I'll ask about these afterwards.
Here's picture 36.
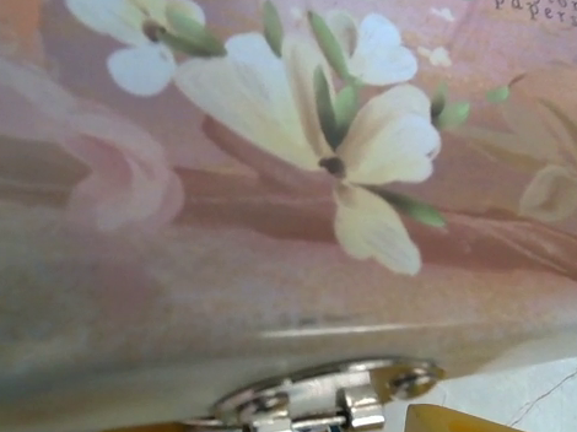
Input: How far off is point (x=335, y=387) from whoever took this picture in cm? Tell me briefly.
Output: 5.4 cm.
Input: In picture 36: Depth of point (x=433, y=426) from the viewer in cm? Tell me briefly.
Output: 7.6 cm, roughly.
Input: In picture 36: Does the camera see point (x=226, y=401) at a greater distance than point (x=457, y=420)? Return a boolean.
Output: false
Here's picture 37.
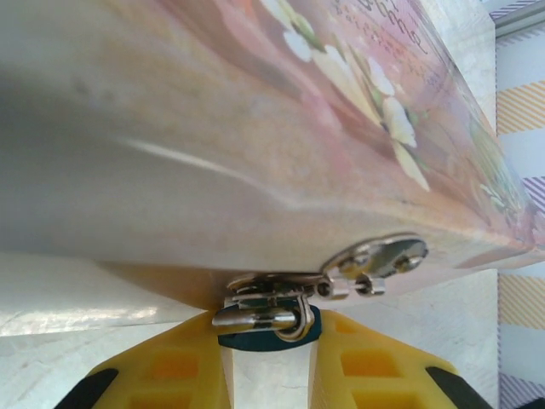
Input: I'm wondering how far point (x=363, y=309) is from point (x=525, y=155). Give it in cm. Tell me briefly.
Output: Roughly 53.2 cm in a straight line.
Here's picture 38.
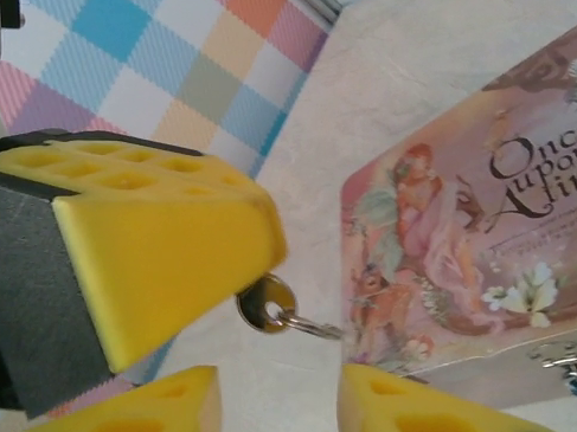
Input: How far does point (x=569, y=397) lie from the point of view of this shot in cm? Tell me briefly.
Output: The camera is 27.2 cm from point (x=569, y=397).
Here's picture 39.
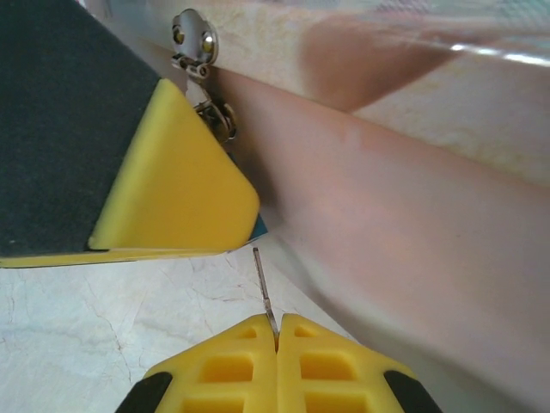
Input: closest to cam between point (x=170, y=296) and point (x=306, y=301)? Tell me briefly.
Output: I'd say point (x=306, y=301).
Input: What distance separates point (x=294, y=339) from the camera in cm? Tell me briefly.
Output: 7.7 cm, roughly.
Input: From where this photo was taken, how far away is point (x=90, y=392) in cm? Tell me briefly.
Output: It's roughly 20.7 cm from the lens.
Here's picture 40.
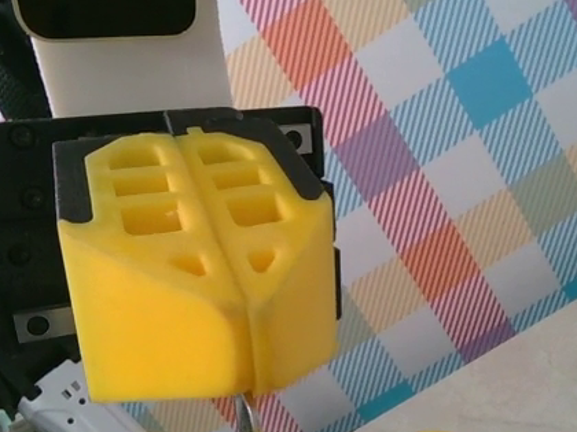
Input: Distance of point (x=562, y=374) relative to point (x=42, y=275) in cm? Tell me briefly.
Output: ~60.7 cm
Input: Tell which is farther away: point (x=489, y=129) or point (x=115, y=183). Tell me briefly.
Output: Point (x=489, y=129), by depth.
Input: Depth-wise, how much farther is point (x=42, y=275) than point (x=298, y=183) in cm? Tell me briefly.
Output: 3.3 cm, approximately.
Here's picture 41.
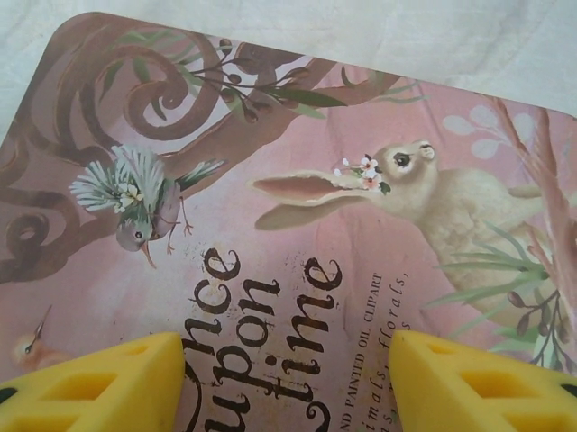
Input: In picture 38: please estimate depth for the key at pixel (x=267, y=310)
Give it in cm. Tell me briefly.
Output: 10.3 cm, roughly.
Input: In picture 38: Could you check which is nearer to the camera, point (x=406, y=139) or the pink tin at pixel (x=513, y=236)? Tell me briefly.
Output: Closer: the pink tin at pixel (x=513, y=236)
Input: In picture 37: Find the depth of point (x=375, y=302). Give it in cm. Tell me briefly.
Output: It's about 30.2 cm away.
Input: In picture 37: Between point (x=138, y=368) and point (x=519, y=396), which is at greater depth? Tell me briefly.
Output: It would be point (x=519, y=396).
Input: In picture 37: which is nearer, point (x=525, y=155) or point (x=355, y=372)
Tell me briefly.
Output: The nearer one is point (x=355, y=372).
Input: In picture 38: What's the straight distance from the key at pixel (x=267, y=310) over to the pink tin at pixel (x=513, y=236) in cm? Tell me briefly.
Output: Close to 19.2 cm.
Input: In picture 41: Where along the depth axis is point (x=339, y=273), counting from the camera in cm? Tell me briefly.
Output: The camera is 9.7 cm from point (x=339, y=273).
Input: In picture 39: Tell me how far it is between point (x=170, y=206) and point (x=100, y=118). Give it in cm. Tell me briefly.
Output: Close to 2.0 cm.
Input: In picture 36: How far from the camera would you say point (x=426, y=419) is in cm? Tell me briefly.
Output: Somewhere near 7.9 cm.
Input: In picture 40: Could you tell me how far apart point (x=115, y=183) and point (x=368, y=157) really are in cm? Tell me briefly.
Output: I'd say 64.7 cm.
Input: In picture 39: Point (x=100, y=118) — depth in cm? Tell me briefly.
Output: It's roughly 6.1 cm from the lens.
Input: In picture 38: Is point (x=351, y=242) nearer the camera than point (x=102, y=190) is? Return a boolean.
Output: false
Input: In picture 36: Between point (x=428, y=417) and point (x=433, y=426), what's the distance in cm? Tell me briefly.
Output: Estimated: 0.3 cm.
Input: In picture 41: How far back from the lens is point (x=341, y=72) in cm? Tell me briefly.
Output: 10.9 cm, roughly.
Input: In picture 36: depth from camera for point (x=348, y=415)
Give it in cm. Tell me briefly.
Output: 6.0 cm, roughly.
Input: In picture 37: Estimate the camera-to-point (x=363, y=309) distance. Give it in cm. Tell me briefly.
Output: 28.9 cm.
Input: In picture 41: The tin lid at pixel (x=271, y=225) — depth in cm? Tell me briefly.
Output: Maybe 10.0 cm.
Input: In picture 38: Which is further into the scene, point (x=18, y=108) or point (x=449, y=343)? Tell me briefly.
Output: Probably point (x=18, y=108).
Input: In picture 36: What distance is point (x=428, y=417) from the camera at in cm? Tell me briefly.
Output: It's 7.9 cm away.
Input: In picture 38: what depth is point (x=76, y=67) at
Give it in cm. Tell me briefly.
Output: The camera is 65.2 cm from point (x=76, y=67).
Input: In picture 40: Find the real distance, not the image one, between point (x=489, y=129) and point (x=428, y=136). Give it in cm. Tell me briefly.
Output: roughly 8.4 cm
